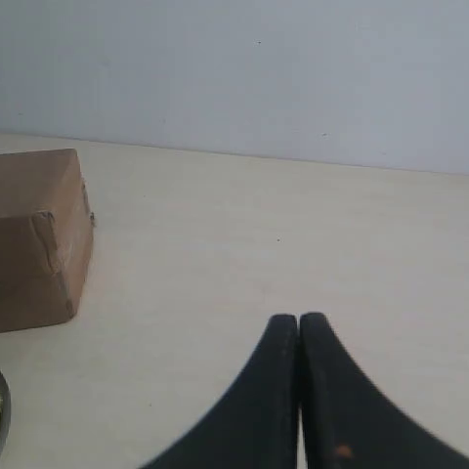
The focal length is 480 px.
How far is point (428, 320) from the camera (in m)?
0.411
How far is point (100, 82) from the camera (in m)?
0.715
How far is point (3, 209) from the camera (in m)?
0.355
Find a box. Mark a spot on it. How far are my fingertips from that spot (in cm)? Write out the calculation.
Where the fingertips would meet: pixel (297, 350), depth ≈ 12.0 cm
Box: pixel (28, 239), depth ≈ 36.0 cm
Ahead = object depth - fingertip depth = 36.0 - 12.0 = 24.0 cm
Right of the fingertips ≈ -19.5 cm
Down from the fingertips ≈ -1.6 cm
Distance = √(ahead² + right² + down²) = √(24.0² + (-19.5)² + (-1.6)²) = 31.0 cm
